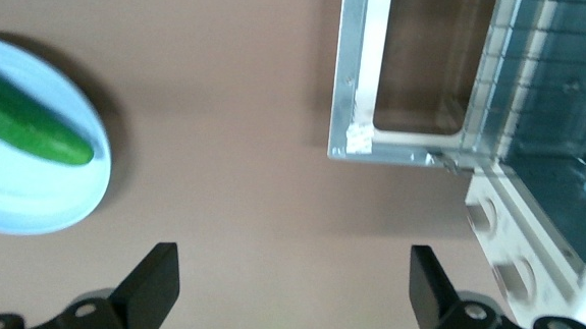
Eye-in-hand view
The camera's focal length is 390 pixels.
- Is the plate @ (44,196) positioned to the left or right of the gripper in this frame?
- Left
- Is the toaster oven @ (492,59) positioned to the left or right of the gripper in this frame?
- Right
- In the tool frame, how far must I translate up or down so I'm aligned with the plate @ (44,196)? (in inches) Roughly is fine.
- 3 in down
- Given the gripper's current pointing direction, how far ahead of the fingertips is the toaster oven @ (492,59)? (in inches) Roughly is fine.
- ~8 in
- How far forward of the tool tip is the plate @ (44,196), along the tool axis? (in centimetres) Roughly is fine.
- ~27 cm
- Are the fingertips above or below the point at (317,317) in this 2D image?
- Above
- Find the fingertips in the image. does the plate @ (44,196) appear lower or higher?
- Higher
